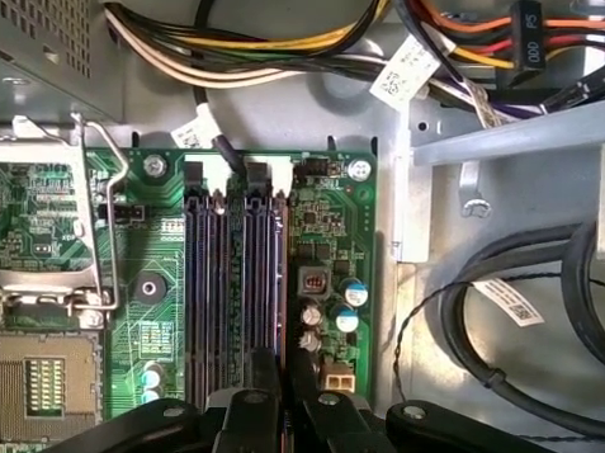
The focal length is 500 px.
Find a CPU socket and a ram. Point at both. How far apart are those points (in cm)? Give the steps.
CPU socket: at (29, 380), depth ≈ 18.0 cm
Ram: at (279, 278), depth ≈ 15.9 cm
Gap in the image plane ≈ 9.7 cm
Depth gap = 18.0 - 15.9 = 2.1 cm
Straight-line distance = sqrt(gap in the image plane^2 + depth gap^2) = sqrt(9.7^2 + 2.1^2) = 9.9 cm
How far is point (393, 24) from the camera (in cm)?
17.9
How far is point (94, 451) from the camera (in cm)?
9.2
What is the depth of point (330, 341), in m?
0.180
